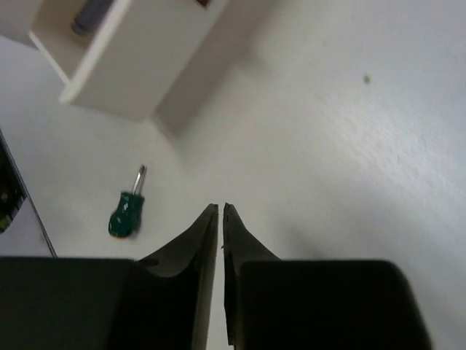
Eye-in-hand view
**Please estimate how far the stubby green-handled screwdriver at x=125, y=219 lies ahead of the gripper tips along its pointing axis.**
10.5 centimetres

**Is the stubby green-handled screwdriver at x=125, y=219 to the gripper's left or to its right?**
Left

